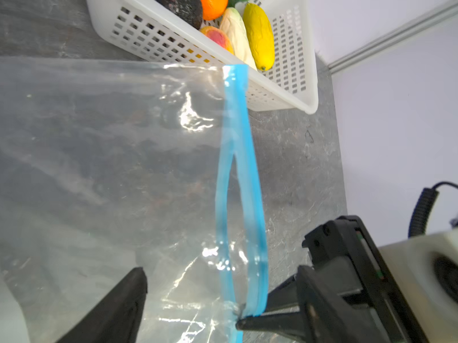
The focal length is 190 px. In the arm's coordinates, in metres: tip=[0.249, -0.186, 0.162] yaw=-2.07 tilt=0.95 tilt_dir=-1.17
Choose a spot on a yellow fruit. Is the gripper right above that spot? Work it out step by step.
Yellow fruit: pixel (255, 18)
Going straight down, the gripper lands at: (122, 246)
Gap right in the image ≈ 0.182 m
Gap up in the image ≈ 0.364 m
Image right, in the arm's axes = (cos(yaw), sin(yaw)) = (cos(-2.07), sin(-2.07)) = (-0.479, -0.878)
Image up, in the arm's axes = (-sin(yaw), cos(yaw)) = (0.878, -0.479)
Move = gap right × image right + gap up × image up = 0.182 × (-0.479, -0.878) + 0.364 × (0.878, -0.479) = (0.232, -0.334) m
Goal = tip + move = (0.249, -0.186) + (0.232, -0.334) = (0.481, -0.520) m
Length of the move = √(0.232² + (-0.334)²) = 0.407 m
Lined up (within 0.02 m)? 0.407 ≥ 0.02, so no
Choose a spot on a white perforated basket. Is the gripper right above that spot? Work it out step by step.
White perforated basket: pixel (137, 25)
Going straight down, the gripper lands at: (122, 246)
Gap right in the image ≈ -0.024 m (measured parallel to the ground, though from here the point appears right of the landing spot)
Gap up in the image ≈ 0.193 m
Image right, in the arm's axes = (cos(yaw), sin(yaw)) = (cos(-2.07), sin(-2.07)) = (-0.479, -0.878)
Image up, in the arm's axes = (-sin(yaw), cos(yaw)) = (0.878, -0.479)
Move = gap right × image right + gap up × image up = -0.024 × (-0.479, -0.878) + 0.193 × (0.878, -0.479) = (0.181, -0.071) m
Goal = tip + move = (0.249, -0.186) + (0.181, -0.071) = (0.430, -0.257) m
Length of the move = √(0.181² + (-0.071)²) = 0.194 m
Lined up (within 0.02 m)? 0.194 ≥ 0.02, so no
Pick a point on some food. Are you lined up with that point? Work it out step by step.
Food: pixel (232, 26)
Going straight down, the gripper lands at: (122, 246)
Gap right in the image ≈ 0.124 m
Gap up in the image ≈ 0.310 m
Image right, in the arm's axes = (cos(yaw), sin(yaw)) = (cos(-2.07), sin(-2.07)) = (-0.479, -0.878)
Image up, in the arm's axes = (-sin(yaw), cos(yaw)) = (0.878, -0.479)
Move = gap right × image right + gap up × image up = 0.124 × (-0.479, -0.878) + 0.310 × (0.878, -0.479) = (0.213, -0.257) m
Goal = tip + move = (0.249, -0.186) + (0.213, -0.257) = (0.462, -0.443) m
Length of the move = √(0.213² + (-0.257)²) = 0.334 m
Lined up (within 0.02 m)? 0.334 ≥ 0.02, so no
